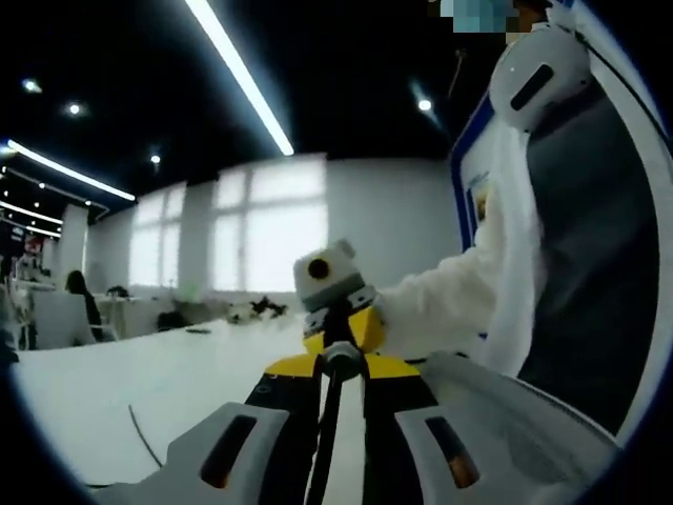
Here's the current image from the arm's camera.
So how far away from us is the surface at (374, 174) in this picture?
~103.2 in

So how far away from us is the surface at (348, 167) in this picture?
~104.5 in

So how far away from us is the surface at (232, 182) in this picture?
~107.1 in

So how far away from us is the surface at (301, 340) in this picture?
~45.1 in

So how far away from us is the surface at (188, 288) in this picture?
~101.3 in

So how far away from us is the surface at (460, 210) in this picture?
~93.7 in

